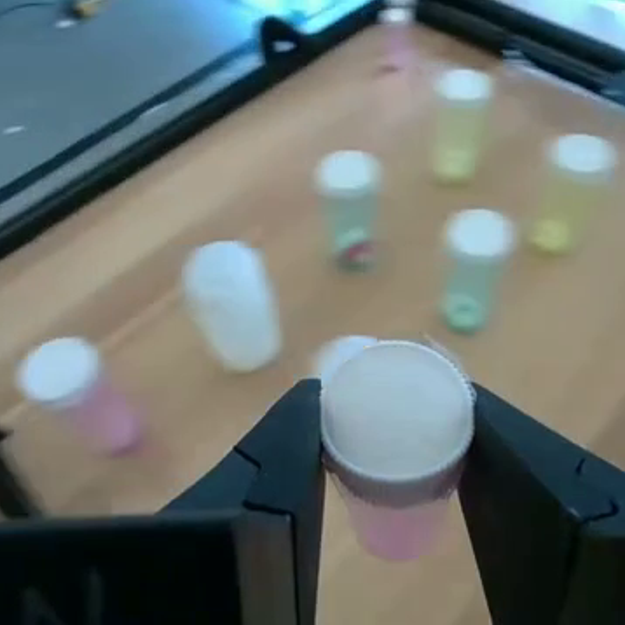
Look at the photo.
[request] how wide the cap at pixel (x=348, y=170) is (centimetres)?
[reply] I'd estimate 3.0 cm.
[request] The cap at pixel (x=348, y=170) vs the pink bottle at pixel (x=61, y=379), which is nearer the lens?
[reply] I'd say the pink bottle.
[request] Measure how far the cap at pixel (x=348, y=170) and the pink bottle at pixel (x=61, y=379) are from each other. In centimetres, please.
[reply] ~14.9 cm
